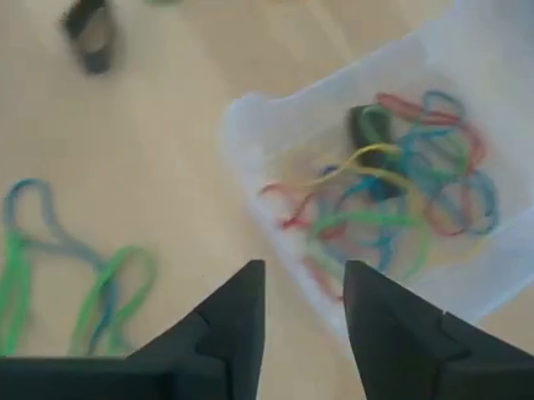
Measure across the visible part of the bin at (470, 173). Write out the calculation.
Real size ≈ 19.3 cm
Edge pixels: (408, 34), (522, 288)
Size in the image = √((522 - 408)² + (288 - 34)²) = 278 px
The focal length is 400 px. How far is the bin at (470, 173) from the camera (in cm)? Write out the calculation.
Distance from the camera = focal length × real size / size in the image = 400 × 19.3 / 278 = 27.8 cm
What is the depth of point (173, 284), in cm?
24.3
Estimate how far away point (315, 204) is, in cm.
25.8
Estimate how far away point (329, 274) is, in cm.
24.9
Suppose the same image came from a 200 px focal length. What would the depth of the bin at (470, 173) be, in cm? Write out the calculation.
Distance from the camera = focal length × real size / size in the image = 200 × 19.3 / 278 = 13.9 cm
